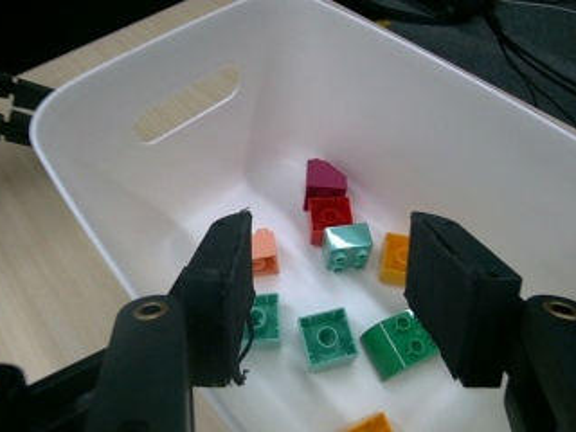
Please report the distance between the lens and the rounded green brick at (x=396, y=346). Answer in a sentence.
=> The camera sees the rounded green brick at (x=396, y=346) at a depth of 243 millimetres.
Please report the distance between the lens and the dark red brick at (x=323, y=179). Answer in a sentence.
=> The camera sees the dark red brick at (x=323, y=179) at a depth of 301 millimetres.
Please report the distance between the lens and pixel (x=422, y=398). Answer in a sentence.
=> The camera sees pixel (x=422, y=398) at a depth of 244 millimetres.
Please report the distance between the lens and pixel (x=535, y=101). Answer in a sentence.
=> The camera sees pixel (x=535, y=101) at a depth of 1321 millimetres.
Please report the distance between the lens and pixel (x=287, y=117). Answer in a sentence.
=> The camera sees pixel (x=287, y=117) at a depth of 314 millimetres.
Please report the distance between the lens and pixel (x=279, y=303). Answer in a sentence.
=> The camera sees pixel (x=279, y=303) at a depth of 283 millimetres.
